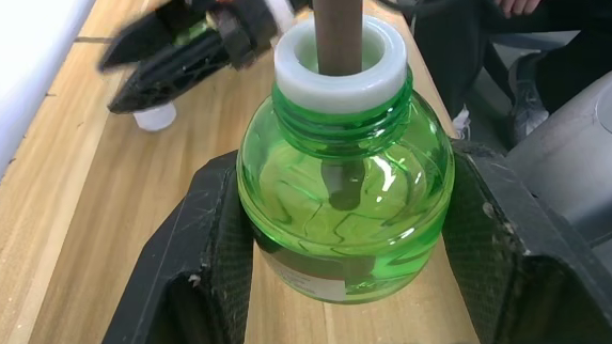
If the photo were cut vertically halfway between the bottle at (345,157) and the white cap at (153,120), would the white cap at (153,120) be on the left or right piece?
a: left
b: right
a: left
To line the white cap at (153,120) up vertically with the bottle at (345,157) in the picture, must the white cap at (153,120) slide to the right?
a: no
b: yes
b: yes
